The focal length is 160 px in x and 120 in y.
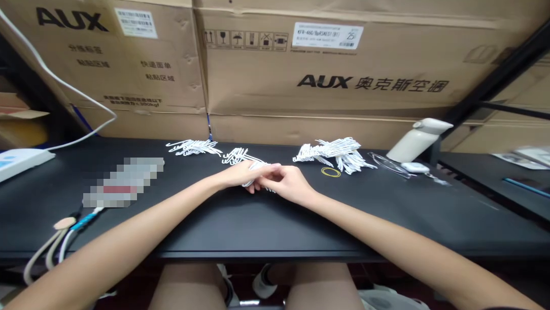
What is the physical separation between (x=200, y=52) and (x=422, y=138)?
656mm

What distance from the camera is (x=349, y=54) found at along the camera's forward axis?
371 millimetres

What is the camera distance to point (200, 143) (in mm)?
449

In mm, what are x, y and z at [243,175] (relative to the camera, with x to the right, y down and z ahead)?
(-57, 49, 277)

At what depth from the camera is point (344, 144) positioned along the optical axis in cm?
46.3

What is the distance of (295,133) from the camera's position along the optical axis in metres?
0.555

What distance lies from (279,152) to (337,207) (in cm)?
38.5

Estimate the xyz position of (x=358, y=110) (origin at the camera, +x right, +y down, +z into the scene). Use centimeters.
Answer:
(24.0, -16.9, 48.7)

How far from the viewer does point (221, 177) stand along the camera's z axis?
271 millimetres

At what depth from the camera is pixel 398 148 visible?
0.551 metres

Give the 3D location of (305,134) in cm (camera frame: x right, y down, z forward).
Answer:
(10.2, -9.2, 55.3)

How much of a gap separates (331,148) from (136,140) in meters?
0.610

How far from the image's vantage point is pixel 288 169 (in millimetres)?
290

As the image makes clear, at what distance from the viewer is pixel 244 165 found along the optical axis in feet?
1.033

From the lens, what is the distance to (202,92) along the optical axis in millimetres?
401
